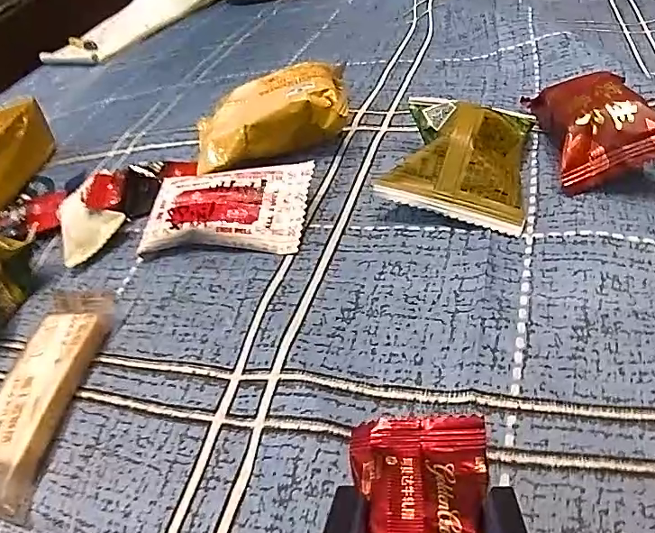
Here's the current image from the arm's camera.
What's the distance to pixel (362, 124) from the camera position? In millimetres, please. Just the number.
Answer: 262
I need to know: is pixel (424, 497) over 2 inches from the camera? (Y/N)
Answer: Y.
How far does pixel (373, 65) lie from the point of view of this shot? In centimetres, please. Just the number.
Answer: 31.7
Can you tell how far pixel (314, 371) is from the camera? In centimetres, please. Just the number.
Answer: 16.1
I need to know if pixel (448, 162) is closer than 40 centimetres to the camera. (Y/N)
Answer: Y.
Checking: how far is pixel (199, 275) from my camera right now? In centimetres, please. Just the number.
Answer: 20.8
